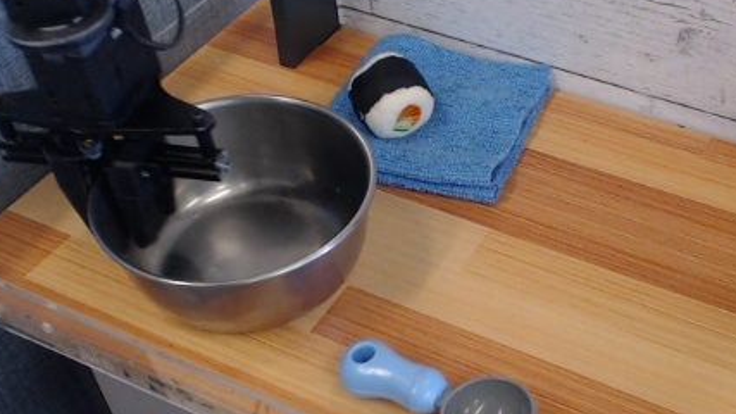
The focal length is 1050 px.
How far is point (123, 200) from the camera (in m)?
0.45
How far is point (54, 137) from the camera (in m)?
0.45
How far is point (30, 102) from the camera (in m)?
0.45
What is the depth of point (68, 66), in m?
0.41
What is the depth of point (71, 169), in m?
0.45
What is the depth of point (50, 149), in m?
0.45
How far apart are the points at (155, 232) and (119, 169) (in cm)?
3.8
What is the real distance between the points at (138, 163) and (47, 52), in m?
0.06
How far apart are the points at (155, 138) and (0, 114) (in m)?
0.06
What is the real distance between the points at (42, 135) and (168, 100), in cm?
6.4
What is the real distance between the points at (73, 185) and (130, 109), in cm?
4.5
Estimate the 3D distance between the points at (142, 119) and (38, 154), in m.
0.06
